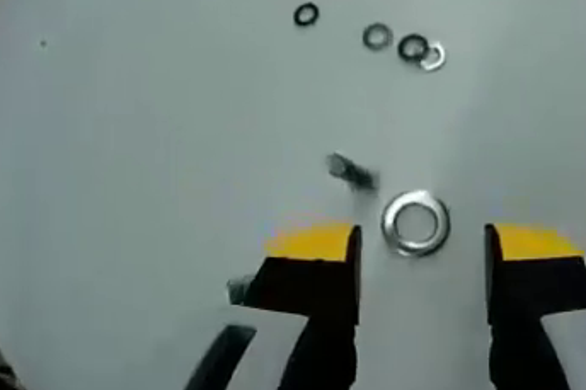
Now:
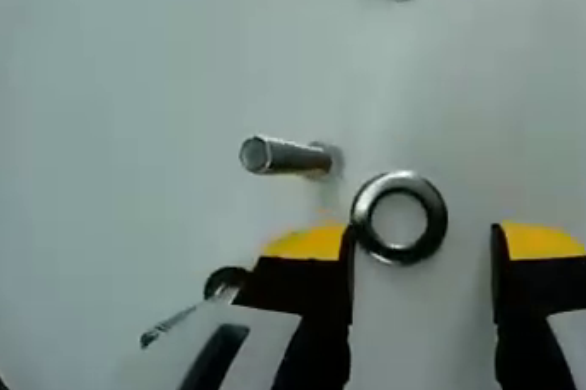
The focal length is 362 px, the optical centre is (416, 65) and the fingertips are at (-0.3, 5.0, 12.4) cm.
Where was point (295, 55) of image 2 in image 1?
[348, 106]
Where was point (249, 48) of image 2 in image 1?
[312, 98]
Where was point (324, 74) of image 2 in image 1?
[370, 121]
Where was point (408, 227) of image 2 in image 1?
[422, 230]
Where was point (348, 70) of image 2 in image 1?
[388, 119]
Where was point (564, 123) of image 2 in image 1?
[543, 164]
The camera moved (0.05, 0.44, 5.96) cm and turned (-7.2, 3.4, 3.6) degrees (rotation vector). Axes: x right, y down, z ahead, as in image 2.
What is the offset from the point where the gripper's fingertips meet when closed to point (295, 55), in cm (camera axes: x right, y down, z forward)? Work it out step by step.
Match in image 1: (348, 106)
Lens distortion: too large to triangulate
Estimated depth ≈ 14.9 cm
Right of the camera ≈ -5.2 cm
Down from the camera ≈ -0.4 cm
From the fingertips = (right, down, depth) − fingertips = (-5.2, -0.4, 14.9) − (-0.3, 5.0, 12.4) = (-4.9, -5.4, 2.5) cm
If I closed now, would that point be between the fingertips? no
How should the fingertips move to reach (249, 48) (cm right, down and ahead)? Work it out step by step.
Match in image 1: (312, 98)
Lens distortion: too large to triangulate
Estimated depth ≈ 15.0 cm
Right of the camera ≈ -7.5 cm
Down from the camera ≈ -0.8 cm
From the fingertips = (right, down, depth) − fingertips = (-7.5, -0.8, 15.0) − (-0.3, 5.0, 12.4) = (-7.2, -5.8, 2.6) cm
If I closed now, would that point be between the fingertips? no
